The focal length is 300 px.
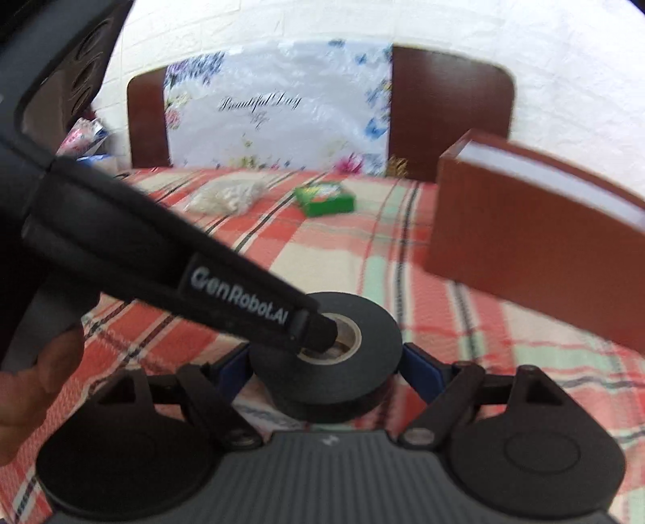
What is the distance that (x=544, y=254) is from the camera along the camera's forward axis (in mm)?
177

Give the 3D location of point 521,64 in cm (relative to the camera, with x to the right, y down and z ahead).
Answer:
(31.7, -35.3, 32.3)

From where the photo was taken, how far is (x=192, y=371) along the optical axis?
84mm

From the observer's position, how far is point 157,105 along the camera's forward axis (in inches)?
19.84

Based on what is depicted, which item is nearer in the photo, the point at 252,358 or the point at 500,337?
the point at 252,358

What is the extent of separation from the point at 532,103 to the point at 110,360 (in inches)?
24.53

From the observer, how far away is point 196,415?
65mm

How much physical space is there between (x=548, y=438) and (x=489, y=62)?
0.52 meters

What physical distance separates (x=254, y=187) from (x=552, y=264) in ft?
1.06

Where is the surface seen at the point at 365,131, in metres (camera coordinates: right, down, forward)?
(0.058, -0.241, 0.449)

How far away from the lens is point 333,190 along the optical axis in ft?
1.15

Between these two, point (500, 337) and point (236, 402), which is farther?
point (500, 337)

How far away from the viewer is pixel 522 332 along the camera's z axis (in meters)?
0.18

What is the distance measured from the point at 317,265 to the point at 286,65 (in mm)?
398

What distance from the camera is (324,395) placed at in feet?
0.33

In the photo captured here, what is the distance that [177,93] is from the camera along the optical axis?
0.48m

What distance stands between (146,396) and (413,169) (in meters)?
0.49

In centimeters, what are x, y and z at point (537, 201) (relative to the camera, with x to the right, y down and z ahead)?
(13.9, -5.1, 16.1)

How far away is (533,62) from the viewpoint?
31.3 cm

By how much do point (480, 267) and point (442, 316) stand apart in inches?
2.15

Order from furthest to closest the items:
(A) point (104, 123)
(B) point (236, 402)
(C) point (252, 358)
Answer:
(A) point (104, 123)
(B) point (236, 402)
(C) point (252, 358)

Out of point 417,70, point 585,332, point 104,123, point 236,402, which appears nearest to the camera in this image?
point 236,402

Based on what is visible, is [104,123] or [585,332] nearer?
[585,332]
